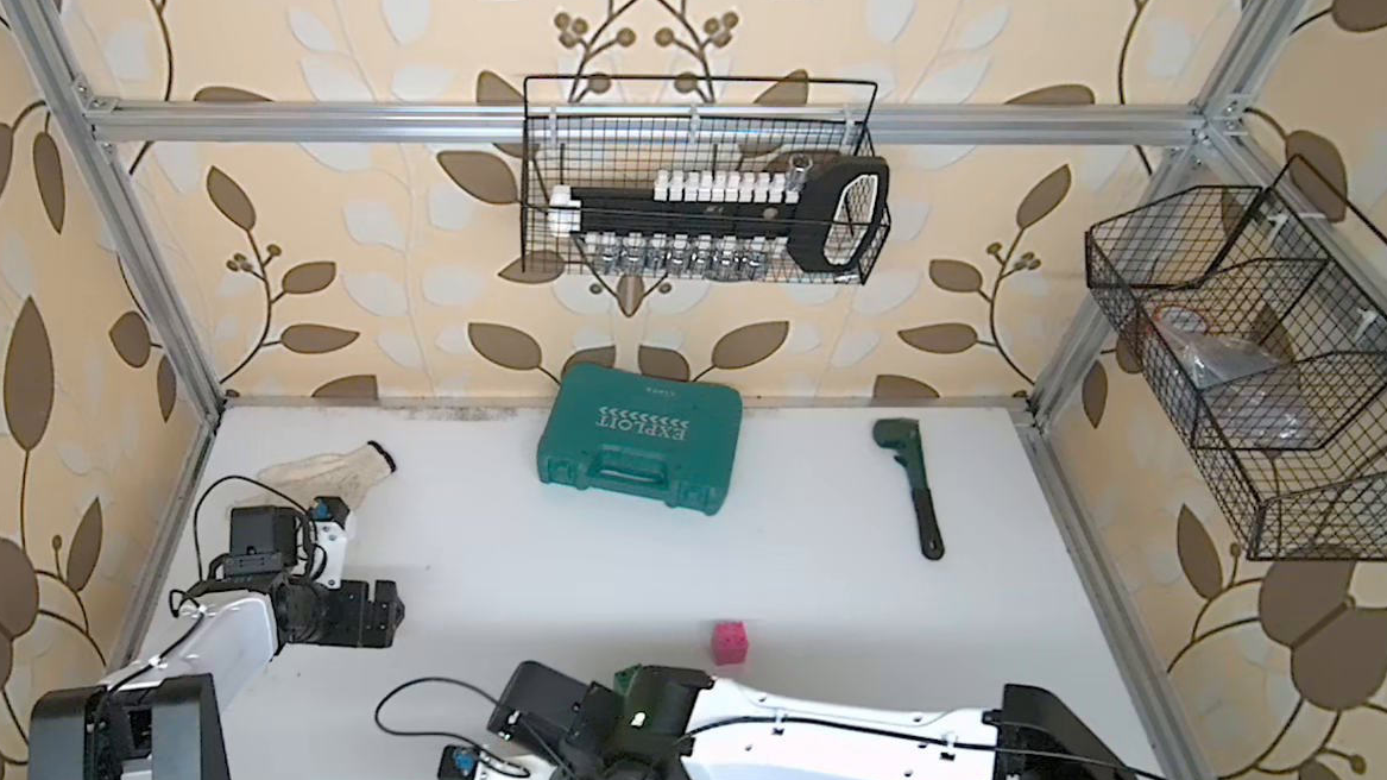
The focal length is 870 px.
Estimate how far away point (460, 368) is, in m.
1.221
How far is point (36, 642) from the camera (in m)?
0.890
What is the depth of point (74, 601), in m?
0.962
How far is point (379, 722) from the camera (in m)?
0.638
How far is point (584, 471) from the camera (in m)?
1.099
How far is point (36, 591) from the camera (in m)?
0.894
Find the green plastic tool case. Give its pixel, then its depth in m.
(649, 434), 1.129 m
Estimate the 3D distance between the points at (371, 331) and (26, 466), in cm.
44.7
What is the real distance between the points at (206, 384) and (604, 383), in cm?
55.7
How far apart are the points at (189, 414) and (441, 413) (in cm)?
36.4
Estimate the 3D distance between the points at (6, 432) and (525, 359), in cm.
61.4
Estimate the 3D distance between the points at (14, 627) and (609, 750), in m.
0.637
